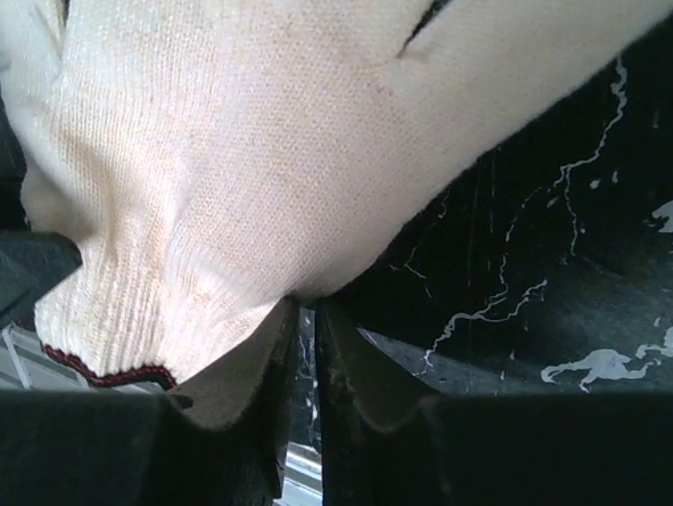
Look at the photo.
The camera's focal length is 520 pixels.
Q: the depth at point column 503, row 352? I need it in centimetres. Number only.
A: 13.5
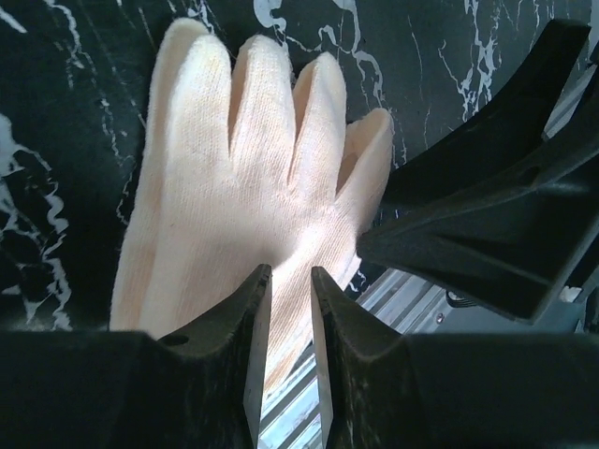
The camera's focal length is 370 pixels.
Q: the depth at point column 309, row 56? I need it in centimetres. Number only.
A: 18.2
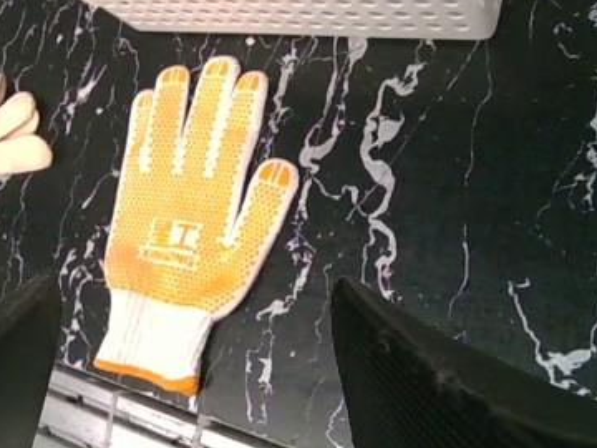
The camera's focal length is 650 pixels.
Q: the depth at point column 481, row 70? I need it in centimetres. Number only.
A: 39.4
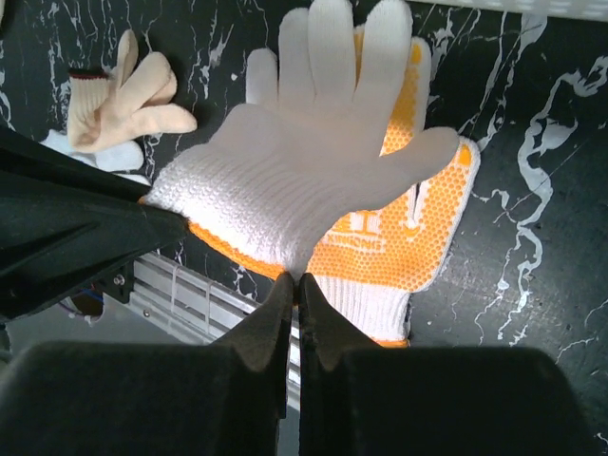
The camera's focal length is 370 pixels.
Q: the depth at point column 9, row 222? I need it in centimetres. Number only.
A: 13.4
